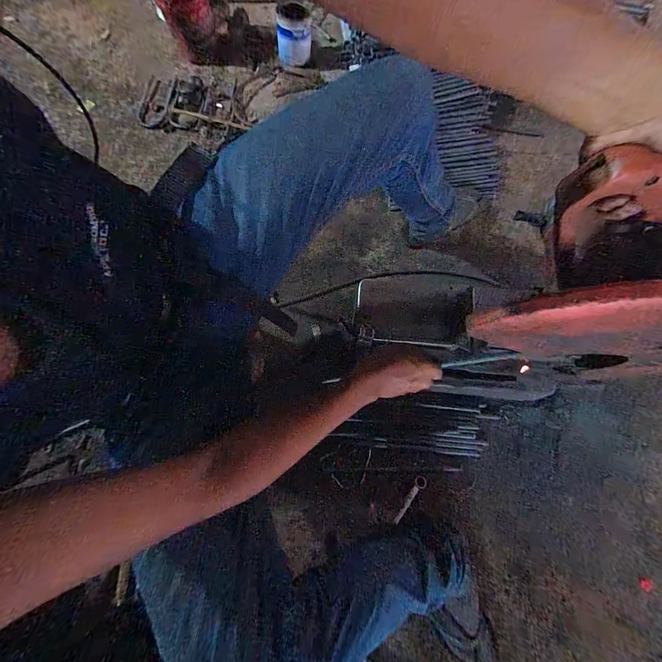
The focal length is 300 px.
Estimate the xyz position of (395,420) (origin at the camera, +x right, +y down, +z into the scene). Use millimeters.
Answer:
(151, 210, 701)

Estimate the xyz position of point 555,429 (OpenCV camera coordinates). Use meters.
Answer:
(0.523, 0.230, 0.696)

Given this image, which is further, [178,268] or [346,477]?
[346,477]

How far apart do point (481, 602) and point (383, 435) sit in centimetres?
34.9

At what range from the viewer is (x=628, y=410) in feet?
2.259

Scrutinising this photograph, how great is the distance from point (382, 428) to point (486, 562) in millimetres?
334

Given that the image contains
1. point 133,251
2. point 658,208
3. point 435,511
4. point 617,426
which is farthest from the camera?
point 617,426

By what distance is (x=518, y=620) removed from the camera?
0.567 meters

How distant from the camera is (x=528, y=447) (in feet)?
2.264

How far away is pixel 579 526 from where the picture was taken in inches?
25.05

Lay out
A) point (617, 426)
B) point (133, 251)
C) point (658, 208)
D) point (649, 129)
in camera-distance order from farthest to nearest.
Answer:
point (617, 426), point (133, 251), point (658, 208), point (649, 129)

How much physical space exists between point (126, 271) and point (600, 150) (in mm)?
493

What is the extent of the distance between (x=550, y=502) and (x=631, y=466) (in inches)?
7.93

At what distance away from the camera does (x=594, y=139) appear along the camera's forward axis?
0.241 metres

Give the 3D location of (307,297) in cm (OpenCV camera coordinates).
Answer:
(-6.3, -8.9, 79.5)

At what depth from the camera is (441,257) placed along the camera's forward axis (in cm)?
82.0

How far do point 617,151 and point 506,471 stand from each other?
66.9 cm

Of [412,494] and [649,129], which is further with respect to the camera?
[412,494]

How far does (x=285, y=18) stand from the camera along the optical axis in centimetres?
27.1

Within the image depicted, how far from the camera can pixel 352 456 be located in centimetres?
67.6

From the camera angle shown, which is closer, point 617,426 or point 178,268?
point 178,268

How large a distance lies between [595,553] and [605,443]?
228 millimetres

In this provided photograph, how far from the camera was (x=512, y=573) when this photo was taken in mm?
610
